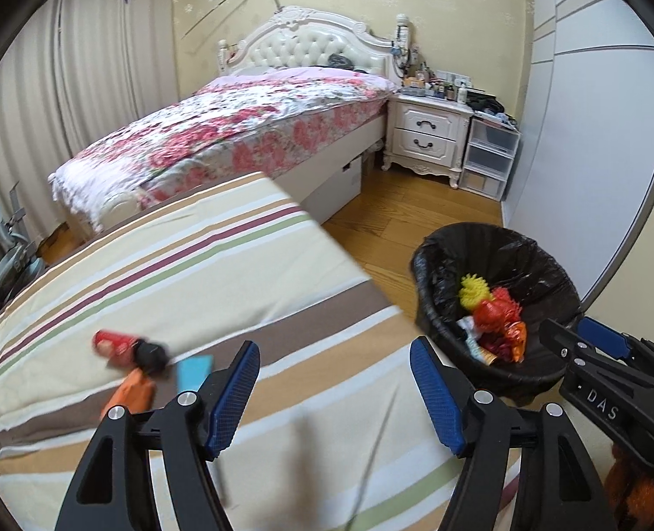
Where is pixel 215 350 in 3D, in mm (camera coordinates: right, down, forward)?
(-77, 57, 165)

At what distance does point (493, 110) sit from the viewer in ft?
3.928

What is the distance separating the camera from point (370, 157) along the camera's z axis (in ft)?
5.305

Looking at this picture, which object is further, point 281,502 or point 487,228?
point 487,228

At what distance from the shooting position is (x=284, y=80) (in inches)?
57.60

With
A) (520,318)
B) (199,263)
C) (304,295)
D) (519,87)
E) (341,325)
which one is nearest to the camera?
(341,325)

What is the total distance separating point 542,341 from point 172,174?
2.186 ft

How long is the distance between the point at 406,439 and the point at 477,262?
1.174ft

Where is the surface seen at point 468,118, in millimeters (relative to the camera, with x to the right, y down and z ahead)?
(840, -899, 1261)

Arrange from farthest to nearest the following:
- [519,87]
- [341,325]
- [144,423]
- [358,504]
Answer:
[519,87]
[341,325]
[358,504]
[144,423]

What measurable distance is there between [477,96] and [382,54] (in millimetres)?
768

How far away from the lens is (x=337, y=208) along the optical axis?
1.381 meters

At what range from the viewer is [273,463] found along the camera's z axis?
0.372ft

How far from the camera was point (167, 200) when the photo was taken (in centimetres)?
33.0

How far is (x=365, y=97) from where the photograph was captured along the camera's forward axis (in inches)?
45.75

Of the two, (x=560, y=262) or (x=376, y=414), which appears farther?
(x=560, y=262)

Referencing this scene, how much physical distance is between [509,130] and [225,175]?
1.595 metres

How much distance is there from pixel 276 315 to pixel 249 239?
0.096 m

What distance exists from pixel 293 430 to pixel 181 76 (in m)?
3.492

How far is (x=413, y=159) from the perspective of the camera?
1.615 metres

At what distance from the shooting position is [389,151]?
65.47 inches

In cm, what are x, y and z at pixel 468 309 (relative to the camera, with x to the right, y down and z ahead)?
(20.8, 6.3, 35.1)

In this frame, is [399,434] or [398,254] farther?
[398,254]
